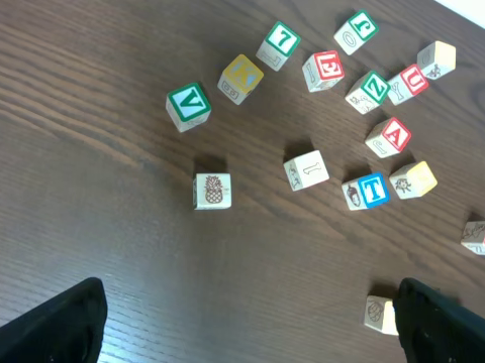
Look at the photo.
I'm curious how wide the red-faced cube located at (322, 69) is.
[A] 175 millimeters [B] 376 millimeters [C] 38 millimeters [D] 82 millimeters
[C] 38 millimeters
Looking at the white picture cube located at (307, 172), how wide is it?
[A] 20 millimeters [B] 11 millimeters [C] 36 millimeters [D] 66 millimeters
[C] 36 millimeters
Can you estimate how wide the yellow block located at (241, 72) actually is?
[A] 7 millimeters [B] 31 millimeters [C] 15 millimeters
[B] 31 millimeters
